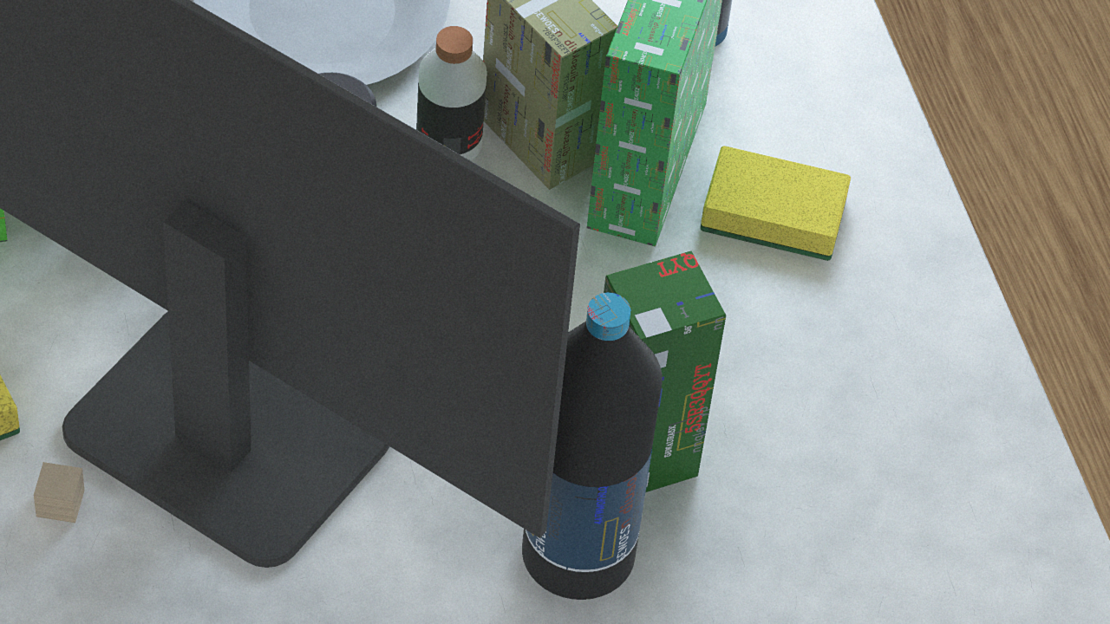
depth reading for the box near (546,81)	2.58 meters
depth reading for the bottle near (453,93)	2.61 meters
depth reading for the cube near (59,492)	2.43 meters
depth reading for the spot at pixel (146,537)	2.44 meters
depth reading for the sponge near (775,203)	2.64 meters
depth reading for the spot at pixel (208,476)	2.47 meters
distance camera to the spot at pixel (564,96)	2.58 meters
